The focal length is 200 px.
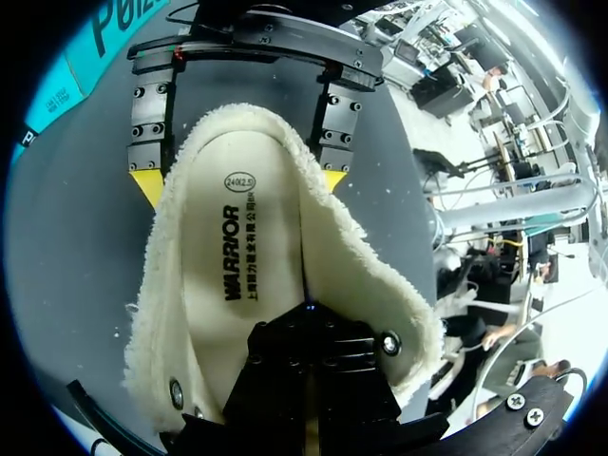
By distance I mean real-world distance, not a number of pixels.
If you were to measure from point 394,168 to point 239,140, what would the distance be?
0.169m

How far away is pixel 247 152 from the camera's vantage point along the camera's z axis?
102mm

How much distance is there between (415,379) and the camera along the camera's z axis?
5.1 cm

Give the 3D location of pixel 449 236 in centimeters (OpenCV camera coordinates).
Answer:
(79.7, 1.6, 94.1)

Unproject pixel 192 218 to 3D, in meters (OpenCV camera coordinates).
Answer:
(-0.060, -0.007, 0.091)

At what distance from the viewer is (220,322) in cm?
9.2

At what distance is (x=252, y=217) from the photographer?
0.105m

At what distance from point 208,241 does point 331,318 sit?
0.240 feet

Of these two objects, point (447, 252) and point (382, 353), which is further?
point (447, 252)

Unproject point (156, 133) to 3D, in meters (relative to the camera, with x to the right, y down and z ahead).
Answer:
(-0.077, -0.050, 0.069)

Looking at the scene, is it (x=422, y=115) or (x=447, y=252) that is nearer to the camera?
(x=447, y=252)

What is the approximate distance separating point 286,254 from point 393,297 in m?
0.064

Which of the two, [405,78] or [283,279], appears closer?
[283,279]

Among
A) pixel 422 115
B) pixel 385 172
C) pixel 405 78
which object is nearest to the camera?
pixel 385 172

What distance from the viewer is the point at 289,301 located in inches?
4.28

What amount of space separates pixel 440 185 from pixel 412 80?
1285 millimetres

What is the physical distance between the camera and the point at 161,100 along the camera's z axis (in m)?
0.061

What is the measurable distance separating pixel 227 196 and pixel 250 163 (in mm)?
22

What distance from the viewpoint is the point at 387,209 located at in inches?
7.40

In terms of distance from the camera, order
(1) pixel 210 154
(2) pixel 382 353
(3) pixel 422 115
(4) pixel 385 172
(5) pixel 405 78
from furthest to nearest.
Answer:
(3) pixel 422 115, (5) pixel 405 78, (4) pixel 385 172, (1) pixel 210 154, (2) pixel 382 353

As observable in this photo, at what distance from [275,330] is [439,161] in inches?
39.24

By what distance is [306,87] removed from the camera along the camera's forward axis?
0.166m

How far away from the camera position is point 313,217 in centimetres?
9.8
